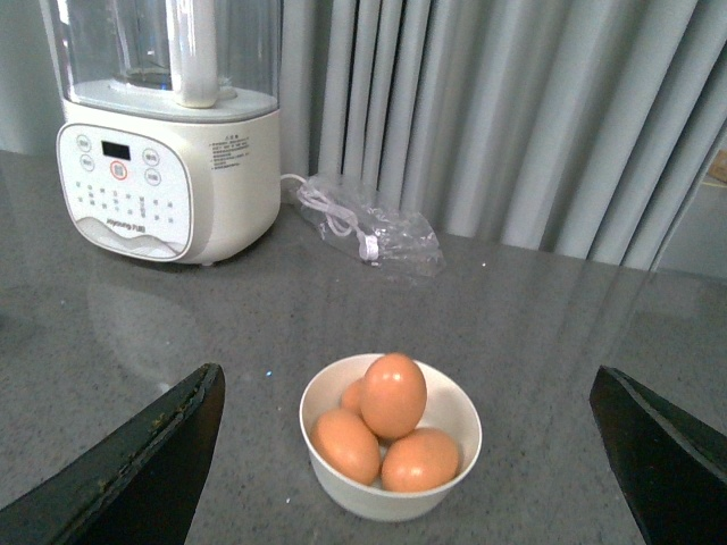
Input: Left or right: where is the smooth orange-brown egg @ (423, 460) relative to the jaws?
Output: right
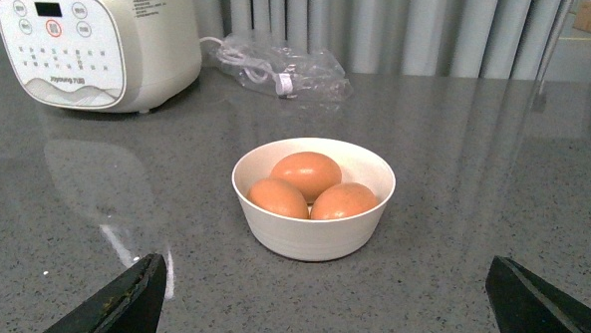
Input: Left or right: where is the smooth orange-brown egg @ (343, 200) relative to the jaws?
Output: right
